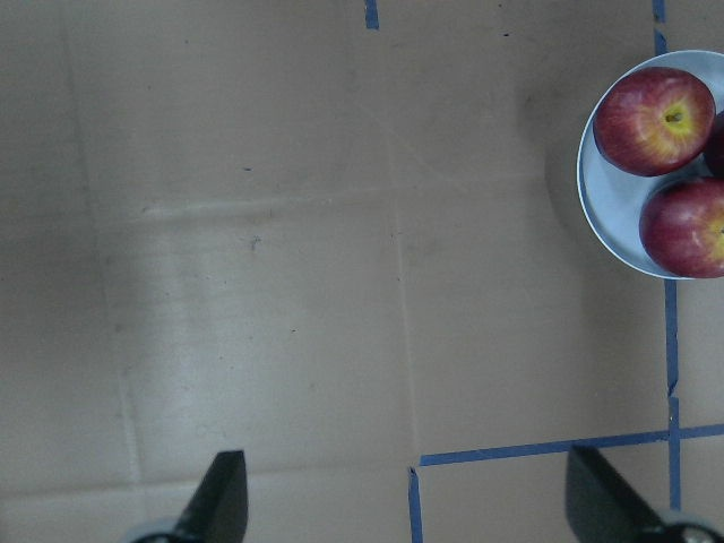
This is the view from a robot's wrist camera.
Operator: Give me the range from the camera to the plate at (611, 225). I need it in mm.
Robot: 440 millimetres
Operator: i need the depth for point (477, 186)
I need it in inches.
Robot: 17.4 inches
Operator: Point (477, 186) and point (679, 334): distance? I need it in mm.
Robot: 222 millimetres
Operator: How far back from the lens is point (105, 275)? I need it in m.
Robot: 0.441 metres
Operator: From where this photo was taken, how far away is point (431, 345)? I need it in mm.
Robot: 456 millimetres
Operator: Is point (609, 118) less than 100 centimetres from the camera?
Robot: yes
